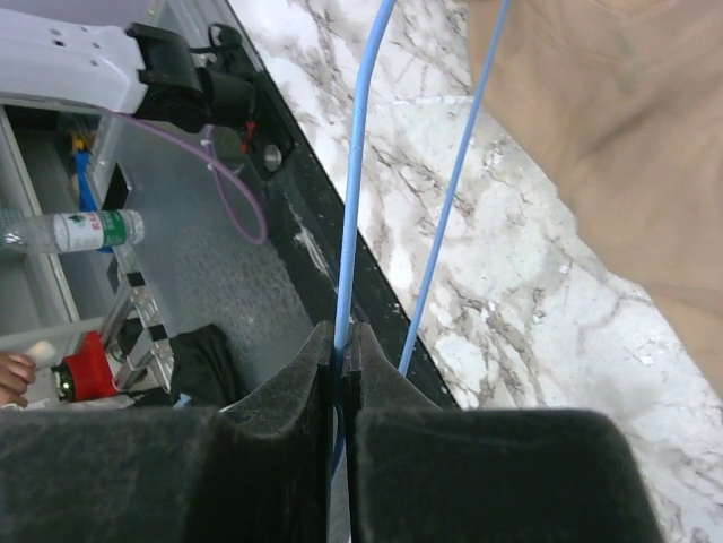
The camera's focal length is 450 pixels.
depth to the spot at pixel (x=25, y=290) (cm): 218
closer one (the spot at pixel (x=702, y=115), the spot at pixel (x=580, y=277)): spot at pixel (x=702, y=115)
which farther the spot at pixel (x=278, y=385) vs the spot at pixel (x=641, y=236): spot at pixel (x=641, y=236)
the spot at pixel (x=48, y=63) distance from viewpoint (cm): 36
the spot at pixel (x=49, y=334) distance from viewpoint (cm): 179
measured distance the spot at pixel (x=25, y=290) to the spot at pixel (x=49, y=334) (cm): 58
